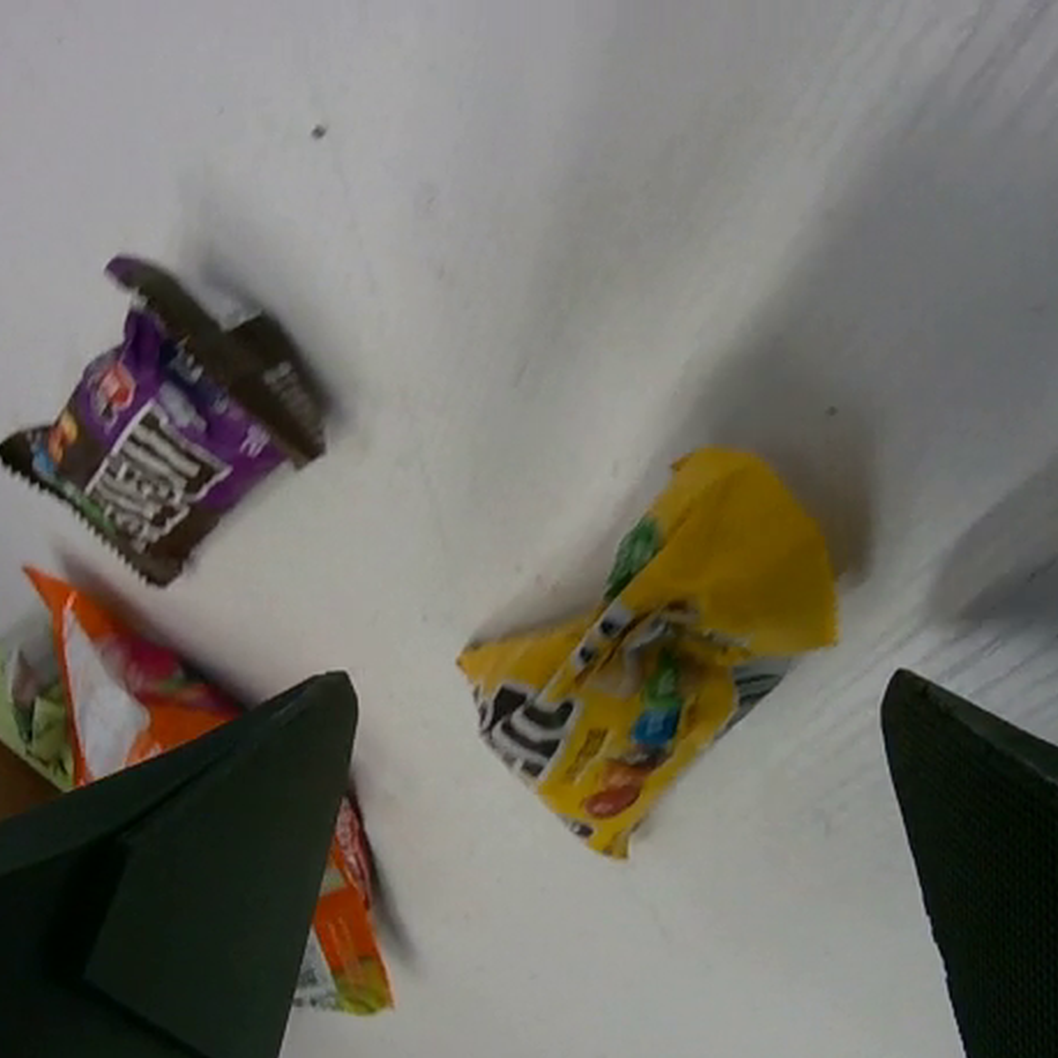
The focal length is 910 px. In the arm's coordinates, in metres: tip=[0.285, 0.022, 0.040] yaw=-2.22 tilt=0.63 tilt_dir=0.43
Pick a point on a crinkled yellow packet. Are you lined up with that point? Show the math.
Crinkled yellow packet: at (650, 650)
Spot straight below the gripper: (612, 678)
Offset right in the image: about 0.003 m
Offset up in the image: about 0.004 m
Image right, in the arm's axes = (cos(yaw), sin(yaw)) = (cos(-2.22), sin(-2.22)) = (-0.605, -0.797)
Image up, in the arm's axes = (-sin(yaw), cos(yaw)) = (0.797, -0.605)
Move = offset right * image right + offset up * image up = 0.003 * (-0.605, -0.797) + 0.004 * (0.797, -0.605) = (0.001, -0.005) m
Goal = tip + move = (0.285, 0.022) + (0.001, -0.005) = (0.286, 0.017) m
Distance to move = sqrt(0.001^2 + (-0.005)^2) = 0.005 m
Lined up (within 0.02 m)? 0.005 < 0.02, so yes
